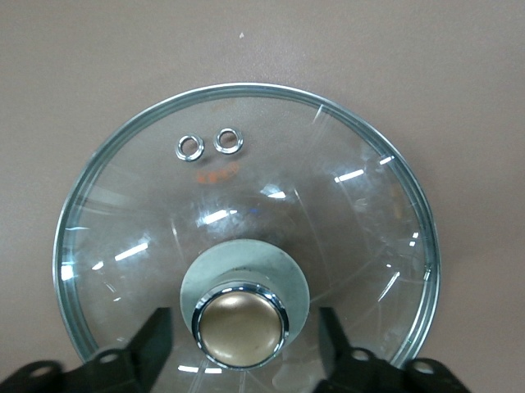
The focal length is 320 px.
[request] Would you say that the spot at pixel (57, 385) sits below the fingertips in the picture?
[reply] yes
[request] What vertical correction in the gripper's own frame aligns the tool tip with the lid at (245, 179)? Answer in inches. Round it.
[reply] 3 in up
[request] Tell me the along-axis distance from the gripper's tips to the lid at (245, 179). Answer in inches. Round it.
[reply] 1 in
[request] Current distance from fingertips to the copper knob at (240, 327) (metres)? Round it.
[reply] 0.04 m
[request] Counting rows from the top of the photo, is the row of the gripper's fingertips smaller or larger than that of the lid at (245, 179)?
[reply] larger
